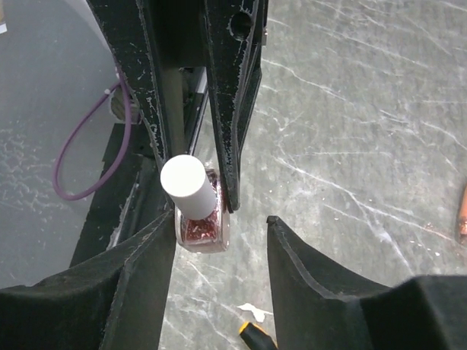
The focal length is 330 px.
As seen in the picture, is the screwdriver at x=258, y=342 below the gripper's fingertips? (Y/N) Y.
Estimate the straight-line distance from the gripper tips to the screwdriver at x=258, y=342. Roughly 259 mm.
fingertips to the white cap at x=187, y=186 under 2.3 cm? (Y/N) N.
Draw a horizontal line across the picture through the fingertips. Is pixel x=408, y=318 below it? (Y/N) Y.
